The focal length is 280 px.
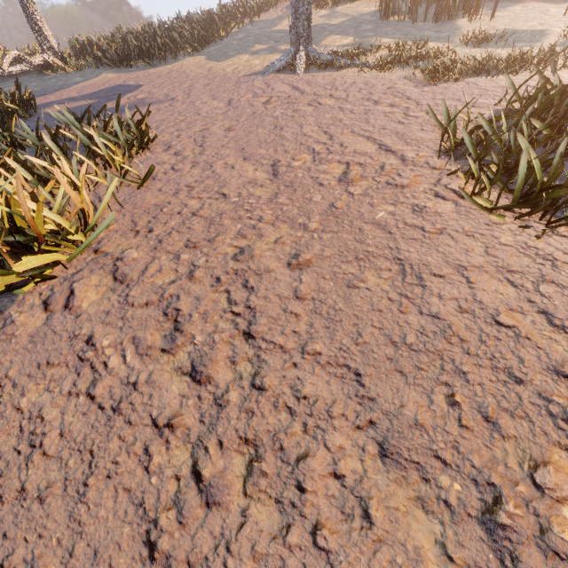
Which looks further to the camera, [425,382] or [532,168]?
[532,168]

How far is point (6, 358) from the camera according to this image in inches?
110

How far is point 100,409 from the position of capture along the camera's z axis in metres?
2.46

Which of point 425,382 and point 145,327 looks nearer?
point 425,382

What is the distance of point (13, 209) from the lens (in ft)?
11.1

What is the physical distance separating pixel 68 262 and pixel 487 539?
14.5 ft

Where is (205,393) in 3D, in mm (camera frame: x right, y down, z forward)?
(-676, 943, 2443)

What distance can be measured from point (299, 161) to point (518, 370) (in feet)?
14.2

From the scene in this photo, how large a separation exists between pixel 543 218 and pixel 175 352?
4366mm

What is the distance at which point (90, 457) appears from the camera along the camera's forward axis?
2254 millimetres

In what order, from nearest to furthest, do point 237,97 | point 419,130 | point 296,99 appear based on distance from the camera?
1. point 419,130
2. point 296,99
3. point 237,97

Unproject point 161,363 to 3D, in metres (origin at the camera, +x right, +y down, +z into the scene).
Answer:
(-1.14, 0.74, 2.64)

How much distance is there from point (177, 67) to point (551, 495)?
16.8 meters

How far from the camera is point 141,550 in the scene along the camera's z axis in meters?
1.89

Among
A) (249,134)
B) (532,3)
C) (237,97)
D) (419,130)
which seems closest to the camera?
(419,130)

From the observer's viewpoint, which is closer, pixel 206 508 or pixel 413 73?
pixel 206 508

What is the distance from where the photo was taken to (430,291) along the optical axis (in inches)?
110

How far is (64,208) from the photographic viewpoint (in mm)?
3588

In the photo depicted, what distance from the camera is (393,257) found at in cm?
312

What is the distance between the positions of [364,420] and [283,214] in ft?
8.90

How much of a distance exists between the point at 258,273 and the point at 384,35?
1391 cm

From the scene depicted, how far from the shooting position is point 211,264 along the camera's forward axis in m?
3.33

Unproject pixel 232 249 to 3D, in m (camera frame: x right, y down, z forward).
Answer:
(-0.63, -0.42, 3.47)
